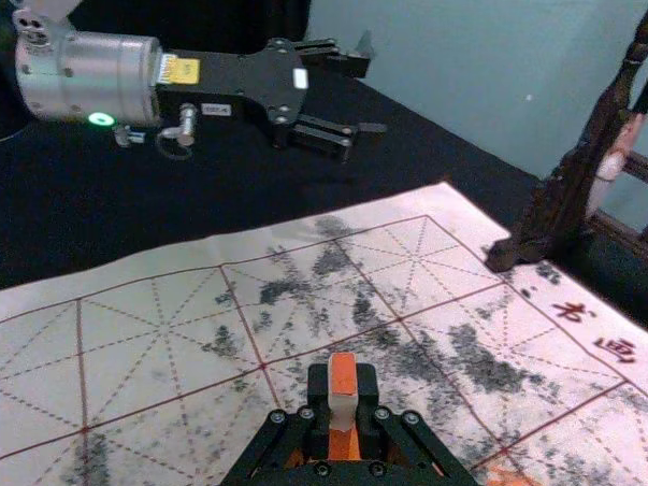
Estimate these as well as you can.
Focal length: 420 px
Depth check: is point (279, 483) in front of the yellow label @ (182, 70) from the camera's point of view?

yes

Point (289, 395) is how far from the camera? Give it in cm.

around 24.1 centimetres

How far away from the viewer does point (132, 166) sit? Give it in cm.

around 43.7 centimetres

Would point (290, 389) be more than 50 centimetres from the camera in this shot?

no

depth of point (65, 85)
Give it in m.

around 0.244 metres

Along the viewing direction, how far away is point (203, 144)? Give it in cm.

around 48.7 centimetres

